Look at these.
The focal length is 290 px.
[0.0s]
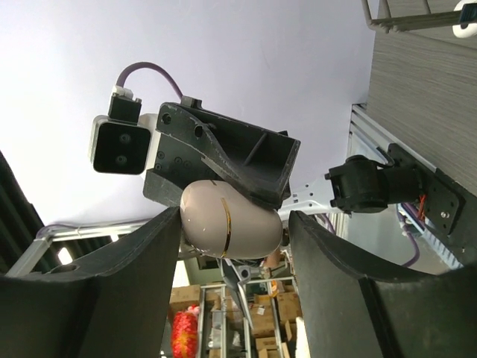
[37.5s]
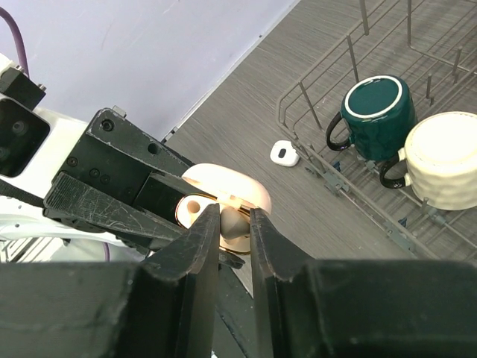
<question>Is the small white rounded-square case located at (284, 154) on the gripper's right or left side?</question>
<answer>Looks like right.</answer>
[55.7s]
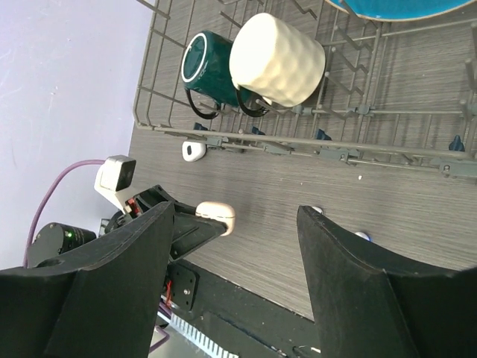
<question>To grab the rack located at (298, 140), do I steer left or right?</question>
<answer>Going by the photo, right.</answer>
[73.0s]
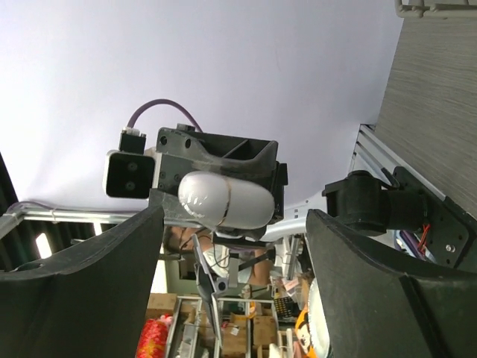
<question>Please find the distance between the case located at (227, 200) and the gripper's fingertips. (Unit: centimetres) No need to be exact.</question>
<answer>2 centimeters from the fingertips.</answer>
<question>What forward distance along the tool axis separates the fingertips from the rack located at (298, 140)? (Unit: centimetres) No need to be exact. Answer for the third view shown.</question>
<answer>9 centimeters forward.</answer>
